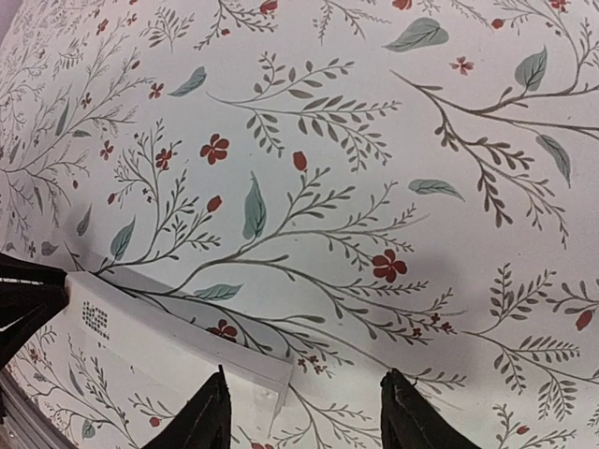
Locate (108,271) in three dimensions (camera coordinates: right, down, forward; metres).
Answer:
(-0.125, 0.032, 0.180)

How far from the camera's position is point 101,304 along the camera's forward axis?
0.147 meters

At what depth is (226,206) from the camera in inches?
6.18

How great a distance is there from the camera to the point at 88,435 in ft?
0.609

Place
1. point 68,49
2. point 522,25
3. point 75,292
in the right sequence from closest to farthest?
point 522,25 < point 75,292 < point 68,49

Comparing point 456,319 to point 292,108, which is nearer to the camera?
point 456,319

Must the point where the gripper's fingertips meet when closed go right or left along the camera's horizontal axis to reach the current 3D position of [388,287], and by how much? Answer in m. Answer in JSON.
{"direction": "right", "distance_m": 0.036}

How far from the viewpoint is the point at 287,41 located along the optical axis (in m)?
0.154

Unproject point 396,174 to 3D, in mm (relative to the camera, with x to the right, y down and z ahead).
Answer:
(42, -21, 134)

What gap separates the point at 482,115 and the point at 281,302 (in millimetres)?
128

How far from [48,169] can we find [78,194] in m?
0.062

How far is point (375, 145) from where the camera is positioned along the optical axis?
13.8cm

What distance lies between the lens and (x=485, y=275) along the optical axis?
4.73 inches

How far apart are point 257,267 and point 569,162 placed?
0.158 m

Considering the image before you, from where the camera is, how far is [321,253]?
0.464 ft

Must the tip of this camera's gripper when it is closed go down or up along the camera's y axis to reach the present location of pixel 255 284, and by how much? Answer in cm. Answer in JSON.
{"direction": "up", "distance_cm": 2.3}

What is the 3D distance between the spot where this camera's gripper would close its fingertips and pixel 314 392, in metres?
0.053

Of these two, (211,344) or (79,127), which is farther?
(79,127)

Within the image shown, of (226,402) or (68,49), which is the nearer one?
(226,402)

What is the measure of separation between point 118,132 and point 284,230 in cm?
13.8

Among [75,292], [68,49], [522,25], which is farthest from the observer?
[68,49]

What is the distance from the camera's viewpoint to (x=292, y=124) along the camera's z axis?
5.90 inches

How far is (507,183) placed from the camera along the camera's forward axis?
0.119m

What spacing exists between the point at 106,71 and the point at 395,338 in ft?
0.874

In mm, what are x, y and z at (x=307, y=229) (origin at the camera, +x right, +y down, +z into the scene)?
(3, 3, 144)

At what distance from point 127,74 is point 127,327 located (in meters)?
0.172

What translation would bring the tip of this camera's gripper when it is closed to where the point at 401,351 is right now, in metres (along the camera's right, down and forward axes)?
(0.043, 0.004, 0.035)
